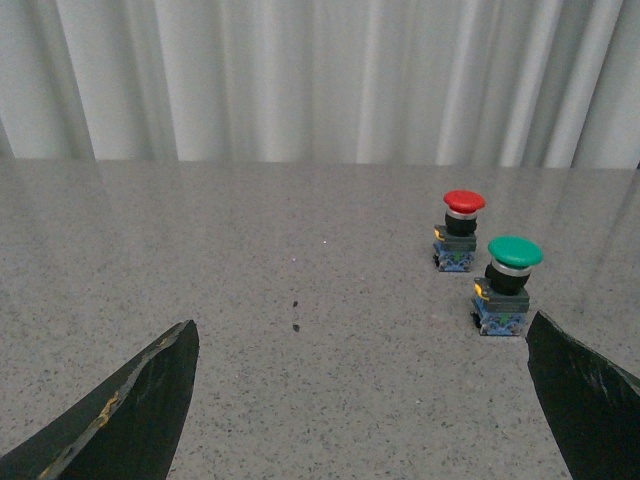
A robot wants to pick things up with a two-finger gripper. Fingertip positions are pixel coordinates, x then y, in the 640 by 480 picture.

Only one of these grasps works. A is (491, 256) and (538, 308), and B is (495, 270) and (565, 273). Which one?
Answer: A

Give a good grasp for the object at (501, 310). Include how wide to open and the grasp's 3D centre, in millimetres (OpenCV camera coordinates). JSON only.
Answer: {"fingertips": [[470, 279], [542, 281]], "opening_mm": 57, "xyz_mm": [148, 27, 315]}

